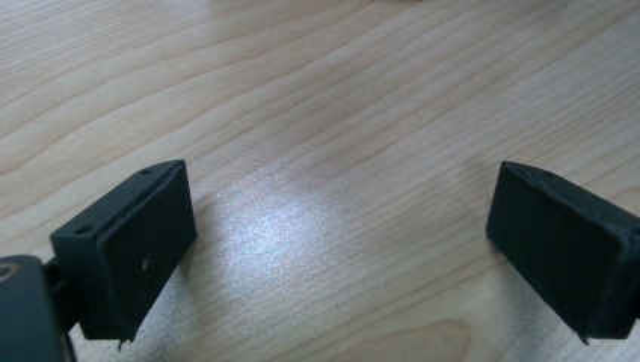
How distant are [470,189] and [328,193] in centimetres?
4.7

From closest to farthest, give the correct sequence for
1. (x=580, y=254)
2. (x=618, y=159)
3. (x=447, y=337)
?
(x=580, y=254) < (x=447, y=337) < (x=618, y=159)

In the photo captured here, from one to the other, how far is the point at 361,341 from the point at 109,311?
0.062 meters

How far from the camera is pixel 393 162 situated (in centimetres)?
11.1

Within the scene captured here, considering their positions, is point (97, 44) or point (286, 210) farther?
point (97, 44)

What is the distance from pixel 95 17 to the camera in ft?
0.446

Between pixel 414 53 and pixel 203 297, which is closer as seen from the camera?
pixel 203 297

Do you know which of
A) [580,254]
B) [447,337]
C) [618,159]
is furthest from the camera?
[618,159]

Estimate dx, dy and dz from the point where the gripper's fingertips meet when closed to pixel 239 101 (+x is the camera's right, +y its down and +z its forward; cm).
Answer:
(-3.9, -3.1, 0.9)

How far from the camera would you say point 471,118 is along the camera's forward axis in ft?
0.389

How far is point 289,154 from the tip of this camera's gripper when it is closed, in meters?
0.023

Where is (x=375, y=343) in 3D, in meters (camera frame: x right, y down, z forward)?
(0.015, 0.045, 0.090)

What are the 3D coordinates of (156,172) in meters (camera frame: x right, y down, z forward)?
(-0.040, -0.002, 0.080)

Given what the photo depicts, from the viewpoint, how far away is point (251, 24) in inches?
5.32

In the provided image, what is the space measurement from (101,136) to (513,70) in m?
0.156

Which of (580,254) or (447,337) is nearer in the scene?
(580,254)

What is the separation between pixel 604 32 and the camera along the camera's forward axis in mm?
136

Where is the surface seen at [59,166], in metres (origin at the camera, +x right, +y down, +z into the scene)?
(-0.088, -0.005, 0.109)

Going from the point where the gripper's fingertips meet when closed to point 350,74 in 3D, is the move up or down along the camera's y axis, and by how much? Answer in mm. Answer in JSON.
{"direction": "up", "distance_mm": 43}

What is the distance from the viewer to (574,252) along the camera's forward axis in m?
0.061

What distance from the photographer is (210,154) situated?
11.2 cm

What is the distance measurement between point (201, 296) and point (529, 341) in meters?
0.093

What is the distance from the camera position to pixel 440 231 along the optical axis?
0.102m

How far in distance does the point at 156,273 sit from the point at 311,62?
0.304 feet

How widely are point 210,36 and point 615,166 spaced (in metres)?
0.157

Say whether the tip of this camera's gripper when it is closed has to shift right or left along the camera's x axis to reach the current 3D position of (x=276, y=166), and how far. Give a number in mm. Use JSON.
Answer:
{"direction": "left", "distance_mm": 24}

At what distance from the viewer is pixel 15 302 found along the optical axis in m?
0.050
